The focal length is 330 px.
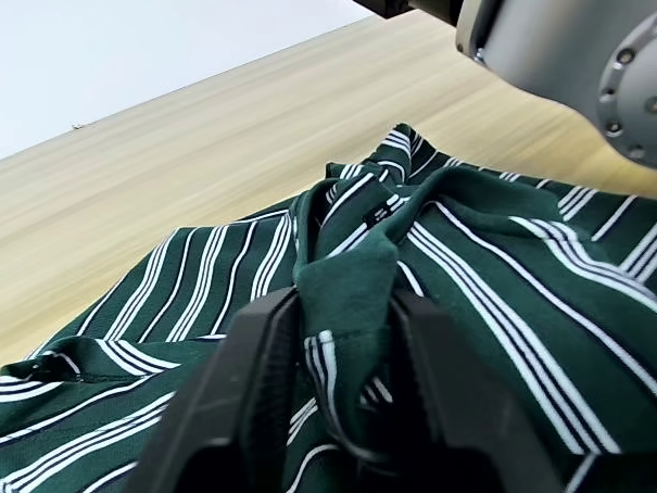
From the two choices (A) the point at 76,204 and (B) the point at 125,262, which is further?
(A) the point at 76,204

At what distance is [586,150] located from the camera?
21.0cm

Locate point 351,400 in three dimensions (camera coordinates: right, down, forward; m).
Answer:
(0.005, 0.037, 0.076)

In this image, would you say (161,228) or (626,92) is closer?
(626,92)

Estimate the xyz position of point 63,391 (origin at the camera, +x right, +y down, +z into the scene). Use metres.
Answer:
(-0.111, 0.061, 0.135)

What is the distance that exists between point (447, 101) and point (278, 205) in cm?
21.9

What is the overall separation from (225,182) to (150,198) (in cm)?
6.8

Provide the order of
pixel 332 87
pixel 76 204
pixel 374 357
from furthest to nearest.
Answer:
pixel 332 87 → pixel 76 204 → pixel 374 357

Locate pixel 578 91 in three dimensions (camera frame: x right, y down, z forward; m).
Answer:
(0.091, -0.056, 0.122)

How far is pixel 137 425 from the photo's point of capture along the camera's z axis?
11.3 centimetres

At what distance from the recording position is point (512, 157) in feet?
0.730

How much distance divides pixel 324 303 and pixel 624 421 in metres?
0.078

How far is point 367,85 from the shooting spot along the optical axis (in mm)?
416

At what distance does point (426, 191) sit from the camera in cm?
14.4

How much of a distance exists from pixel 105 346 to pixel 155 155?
0.933ft

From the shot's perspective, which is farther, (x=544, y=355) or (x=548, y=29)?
(x=548, y=29)

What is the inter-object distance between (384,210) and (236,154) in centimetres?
22.9

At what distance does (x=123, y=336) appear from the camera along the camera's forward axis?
0.157 metres

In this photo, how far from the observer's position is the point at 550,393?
0.273 ft

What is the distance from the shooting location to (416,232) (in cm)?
13.7

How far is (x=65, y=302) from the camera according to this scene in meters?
0.195

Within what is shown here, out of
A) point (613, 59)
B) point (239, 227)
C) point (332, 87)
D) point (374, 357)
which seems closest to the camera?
point (374, 357)

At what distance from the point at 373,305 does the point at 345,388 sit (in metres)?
0.021
